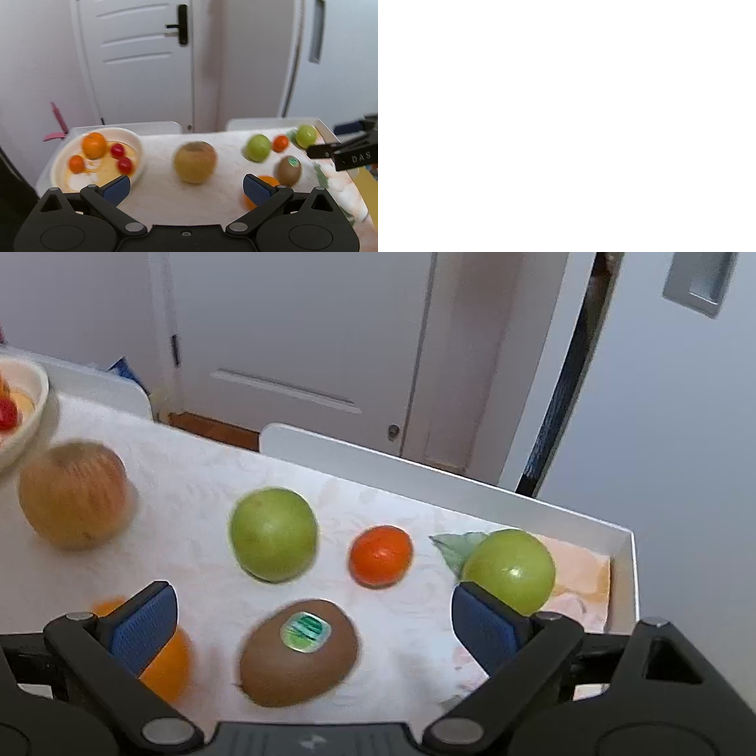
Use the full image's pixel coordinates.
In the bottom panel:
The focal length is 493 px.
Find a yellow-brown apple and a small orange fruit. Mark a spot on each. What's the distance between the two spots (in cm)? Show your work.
Yellow-brown apple: pixel (73, 496), depth ≈ 26.9 cm
Small orange fruit: pixel (381, 556), depth ≈ 28.0 cm
Offset in the image plane ≈ 18.4 cm
Depth offset = 28.0 - 26.9 = 1.1 cm
Total distance = √(offset in the image plane² + depth offset²) = √(18.4² + 1.1²) = 18.4 cm
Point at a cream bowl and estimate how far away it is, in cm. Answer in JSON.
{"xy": [34, 423], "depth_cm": 36.1}
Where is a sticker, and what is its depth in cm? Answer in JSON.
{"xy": [306, 630], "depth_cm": 23.0}
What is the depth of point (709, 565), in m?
0.345
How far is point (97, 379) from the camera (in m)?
0.400
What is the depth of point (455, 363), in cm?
118.6
